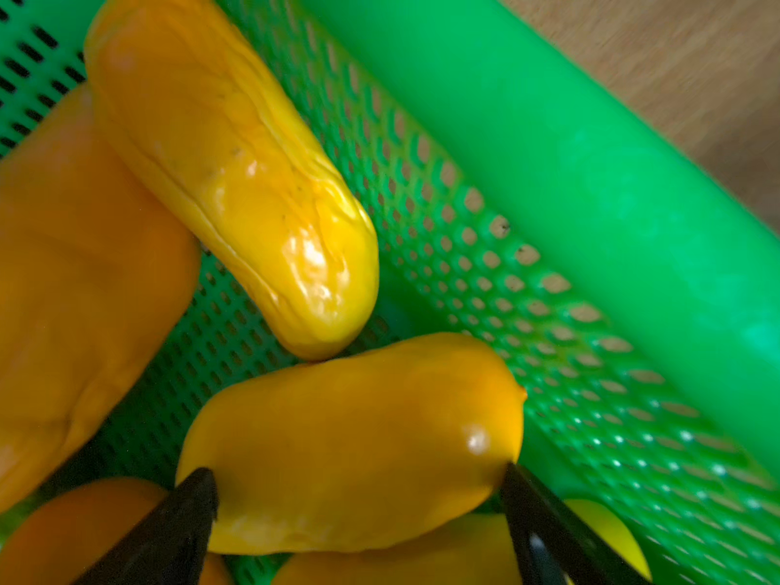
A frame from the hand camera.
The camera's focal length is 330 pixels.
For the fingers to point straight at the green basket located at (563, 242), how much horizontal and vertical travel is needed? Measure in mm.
36 mm to the right, 70 mm up
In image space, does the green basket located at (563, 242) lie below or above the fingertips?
above
